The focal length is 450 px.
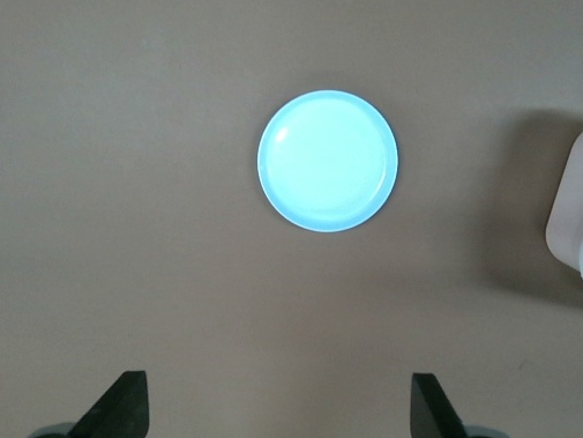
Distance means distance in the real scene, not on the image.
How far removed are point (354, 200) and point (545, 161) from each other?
0.871ft

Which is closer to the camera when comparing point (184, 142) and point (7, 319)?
point (184, 142)

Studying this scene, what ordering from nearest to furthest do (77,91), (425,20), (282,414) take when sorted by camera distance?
(425,20) → (77,91) → (282,414)

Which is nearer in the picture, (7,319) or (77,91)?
(77,91)

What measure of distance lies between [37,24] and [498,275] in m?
0.72

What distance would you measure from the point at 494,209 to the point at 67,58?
61.9 cm

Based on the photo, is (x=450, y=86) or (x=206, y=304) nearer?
(x=450, y=86)

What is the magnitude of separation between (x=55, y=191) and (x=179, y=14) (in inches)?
11.76

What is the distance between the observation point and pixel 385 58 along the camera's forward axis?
59.1cm

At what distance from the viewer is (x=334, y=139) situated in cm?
60.4

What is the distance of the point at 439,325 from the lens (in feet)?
2.09

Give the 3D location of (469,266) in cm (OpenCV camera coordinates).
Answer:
(25.2, 6.7, 62.4)

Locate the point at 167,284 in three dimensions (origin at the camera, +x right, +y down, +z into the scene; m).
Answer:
(-0.178, 0.096, 0.652)

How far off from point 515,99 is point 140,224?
0.54m

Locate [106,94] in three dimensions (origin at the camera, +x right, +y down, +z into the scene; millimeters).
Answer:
(-251, -169, 618)

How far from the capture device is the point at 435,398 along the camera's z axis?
12.9cm

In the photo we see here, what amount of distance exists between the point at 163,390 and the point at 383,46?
1.922 ft

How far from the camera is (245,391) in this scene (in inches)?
26.33

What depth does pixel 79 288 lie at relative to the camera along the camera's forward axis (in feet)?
2.17

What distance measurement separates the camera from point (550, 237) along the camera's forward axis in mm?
587

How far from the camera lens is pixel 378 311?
641mm

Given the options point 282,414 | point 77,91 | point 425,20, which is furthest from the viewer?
point 282,414

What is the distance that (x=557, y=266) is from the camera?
2.022ft
